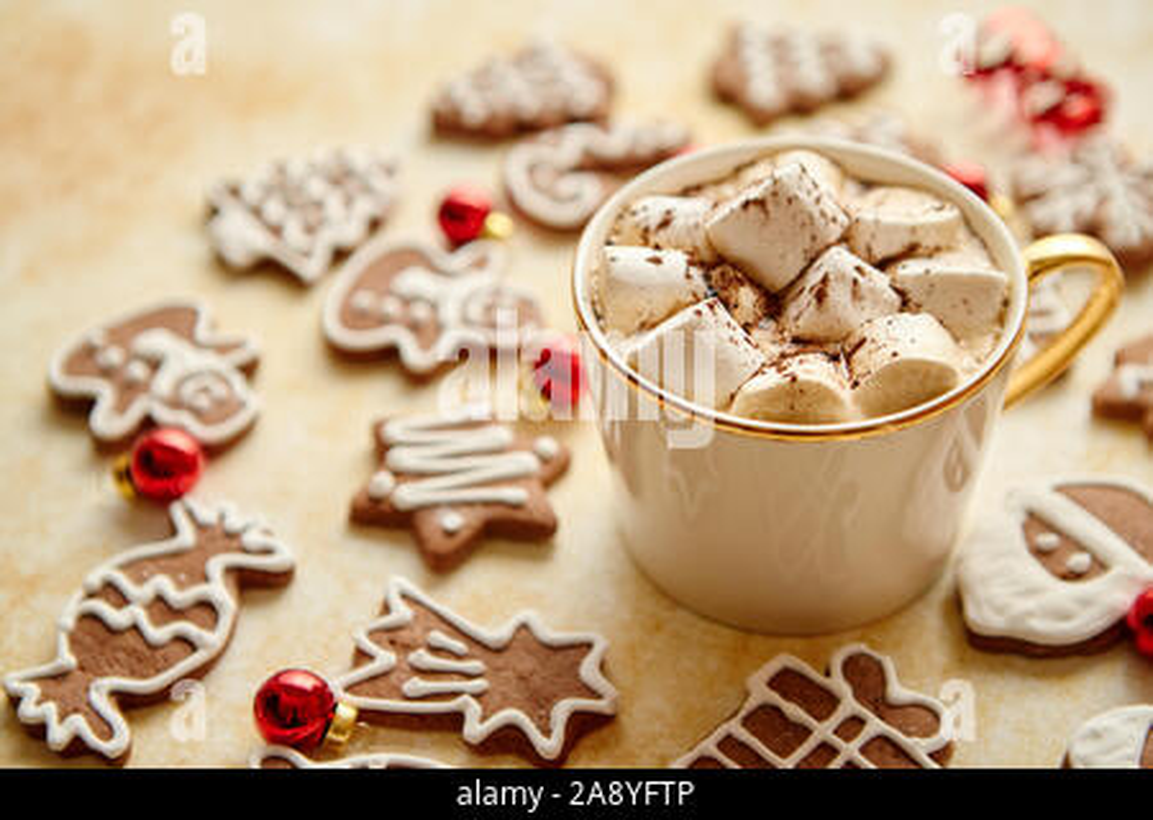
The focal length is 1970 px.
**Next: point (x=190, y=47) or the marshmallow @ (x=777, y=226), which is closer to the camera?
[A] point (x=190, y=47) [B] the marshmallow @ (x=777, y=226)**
B

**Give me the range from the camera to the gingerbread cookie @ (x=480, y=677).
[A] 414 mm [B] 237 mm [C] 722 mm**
A

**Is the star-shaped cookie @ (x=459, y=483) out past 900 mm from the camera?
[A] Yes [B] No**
B

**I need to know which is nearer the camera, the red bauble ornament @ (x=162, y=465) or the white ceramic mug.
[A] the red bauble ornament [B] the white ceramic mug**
B

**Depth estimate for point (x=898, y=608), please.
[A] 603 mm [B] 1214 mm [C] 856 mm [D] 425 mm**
D

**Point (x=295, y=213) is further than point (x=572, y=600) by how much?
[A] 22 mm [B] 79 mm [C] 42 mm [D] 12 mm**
B

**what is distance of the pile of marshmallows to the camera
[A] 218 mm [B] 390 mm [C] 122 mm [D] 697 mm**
B

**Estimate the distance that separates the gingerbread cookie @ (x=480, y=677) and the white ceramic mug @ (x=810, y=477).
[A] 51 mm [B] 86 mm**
B

